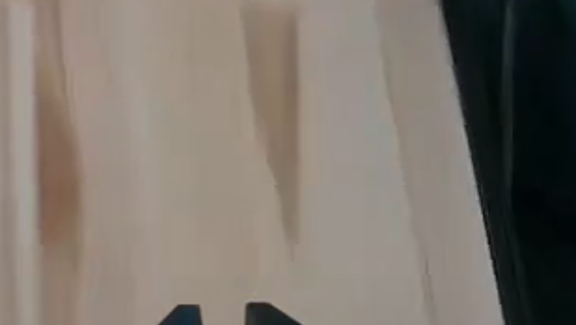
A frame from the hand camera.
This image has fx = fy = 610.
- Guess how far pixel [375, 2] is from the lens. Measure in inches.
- Its depth is about 13.5 in.
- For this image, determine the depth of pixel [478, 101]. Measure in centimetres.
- I'd say 35.9 cm.
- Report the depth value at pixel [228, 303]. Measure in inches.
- Around 9.0 in.
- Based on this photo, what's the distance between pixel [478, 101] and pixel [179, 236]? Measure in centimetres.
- They're about 20.3 cm apart.
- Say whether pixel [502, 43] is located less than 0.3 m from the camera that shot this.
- No.
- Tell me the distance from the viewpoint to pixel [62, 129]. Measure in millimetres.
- Around 214 mm.
